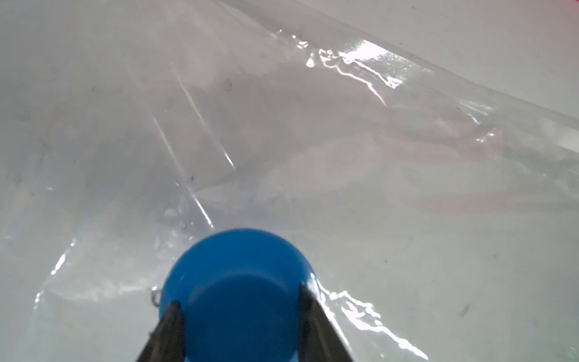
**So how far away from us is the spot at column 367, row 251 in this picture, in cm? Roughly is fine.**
It's about 17 cm away.

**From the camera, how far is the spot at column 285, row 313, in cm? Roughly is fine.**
9 cm from the camera.

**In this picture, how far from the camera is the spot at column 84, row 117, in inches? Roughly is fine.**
It's 5 in away.

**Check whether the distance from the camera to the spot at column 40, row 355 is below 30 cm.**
Yes

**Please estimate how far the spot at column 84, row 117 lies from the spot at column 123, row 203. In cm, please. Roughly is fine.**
I get 4 cm.

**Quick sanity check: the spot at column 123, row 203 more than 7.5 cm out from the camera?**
Yes

